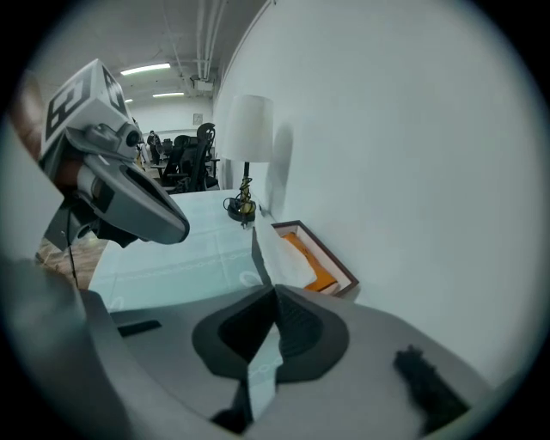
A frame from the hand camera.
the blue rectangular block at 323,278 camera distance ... No blue rectangular block visible
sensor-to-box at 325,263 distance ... 239 millimeters
